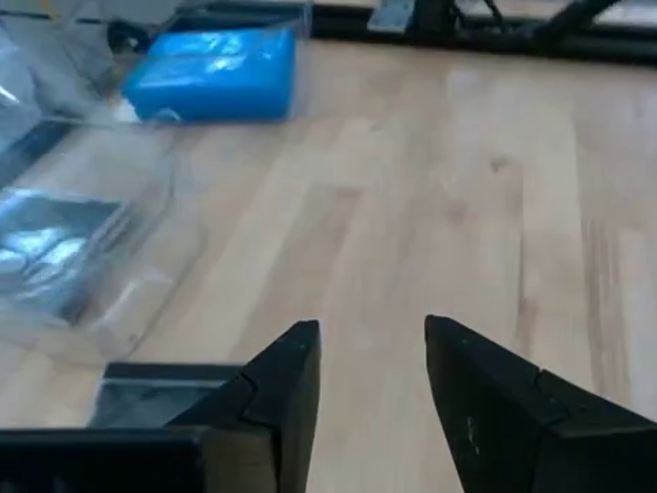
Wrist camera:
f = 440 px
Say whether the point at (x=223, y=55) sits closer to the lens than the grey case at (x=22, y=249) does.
No

